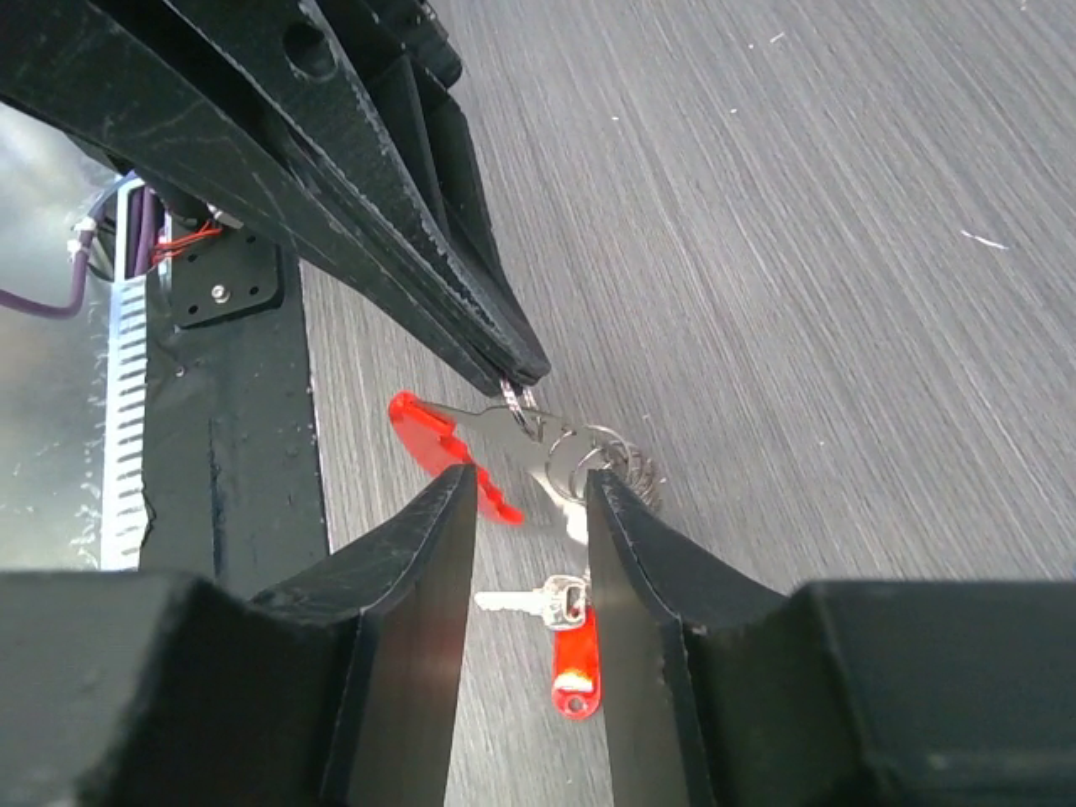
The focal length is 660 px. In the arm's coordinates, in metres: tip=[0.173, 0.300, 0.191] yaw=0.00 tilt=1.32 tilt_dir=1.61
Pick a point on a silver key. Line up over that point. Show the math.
Silver key: at (559, 601)
Spot straight below the gripper: (587, 599)
Gap right in the picture ≈ -0.013 m
Gap up in the picture ≈ -0.001 m
Picture right, in the arm's axes = (cos(yaw), sin(yaw)) = (cos(0.00), sin(0.00)) = (1.000, 0.000)
Picture up, in the arm's axes = (-sin(yaw), cos(yaw)) = (0.000, 1.000)
Move = gap right · picture right + gap up · picture up = -0.013 · (1.000, 0.000) + (-0.001) · (0.000, 1.000) = (-0.013, -0.001) m
Target = tip + move = (0.173, 0.300) + (-0.013, -0.001) = (0.160, 0.299) m
Distance to move = √((-0.013)² + (-0.001)²) = 0.013 m
Already lined up (within 0.02 m)? 0.013 < 0.02, so yes
